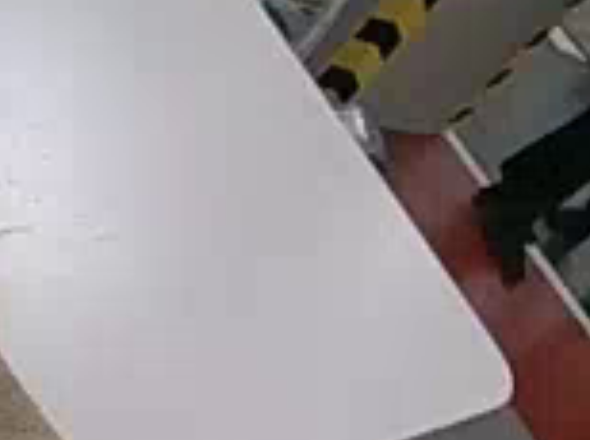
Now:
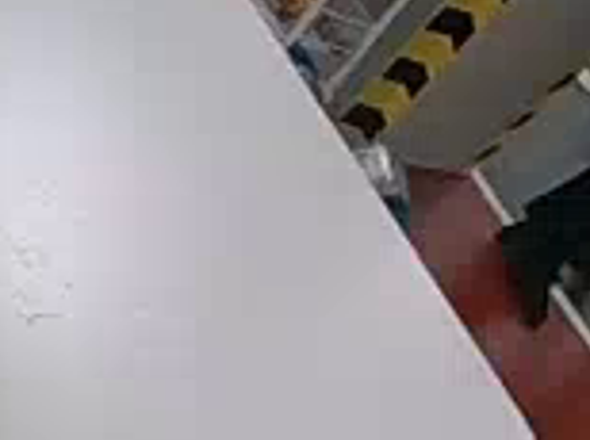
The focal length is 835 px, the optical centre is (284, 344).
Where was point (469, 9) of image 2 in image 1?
out of view
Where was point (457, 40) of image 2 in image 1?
out of view
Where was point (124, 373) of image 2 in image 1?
[97, 289]
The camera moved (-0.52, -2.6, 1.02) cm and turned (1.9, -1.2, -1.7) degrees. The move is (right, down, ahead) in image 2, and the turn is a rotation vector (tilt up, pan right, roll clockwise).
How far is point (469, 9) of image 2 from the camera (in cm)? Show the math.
Same point in image 1: out of view, so can't triangulate
Depth by eye ≈ 230.4 cm
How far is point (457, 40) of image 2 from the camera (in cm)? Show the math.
Same point in image 1: out of view, so can't triangulate
Depth by eye ≈ 239.1 cm
